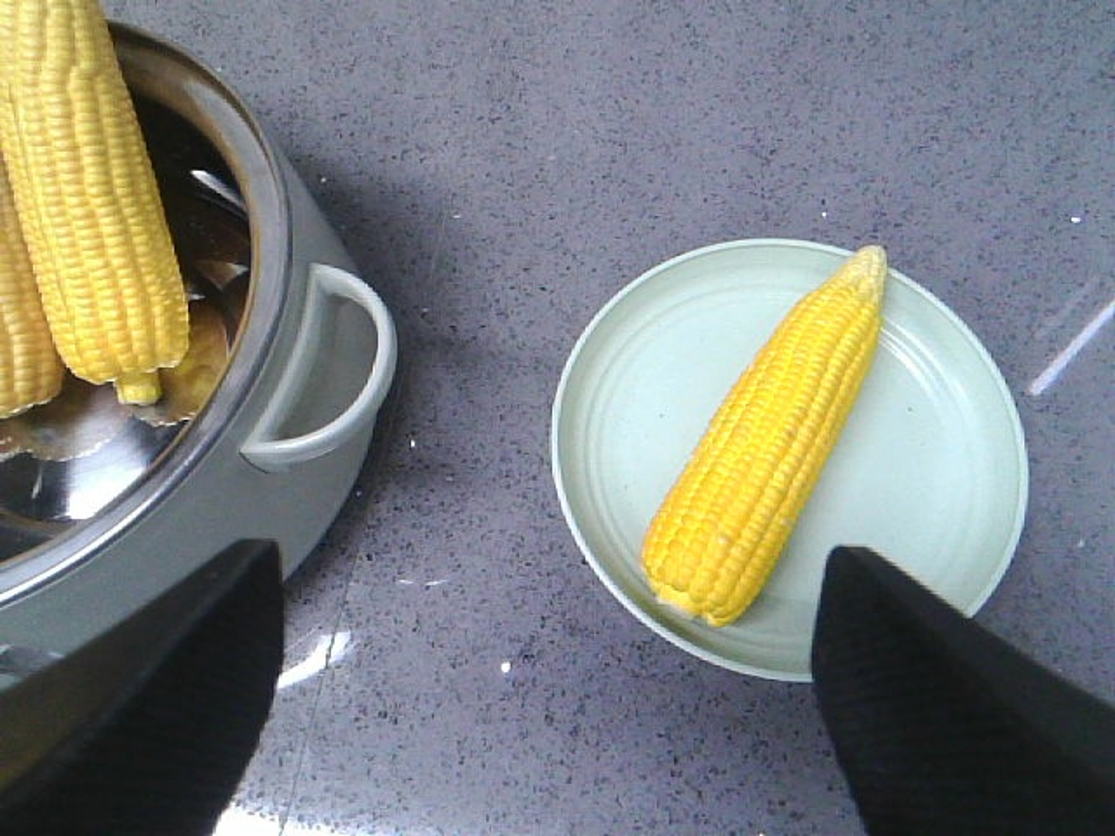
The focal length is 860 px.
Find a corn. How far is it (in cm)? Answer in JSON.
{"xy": [722, 526], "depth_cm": 33.7}
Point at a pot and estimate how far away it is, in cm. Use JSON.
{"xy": [262, 465], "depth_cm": 28.8}
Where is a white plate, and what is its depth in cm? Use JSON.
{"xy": [924, 479], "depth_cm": 38.3}
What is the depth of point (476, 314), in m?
0.441
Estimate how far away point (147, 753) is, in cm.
8.3
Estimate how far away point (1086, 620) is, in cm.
36.8
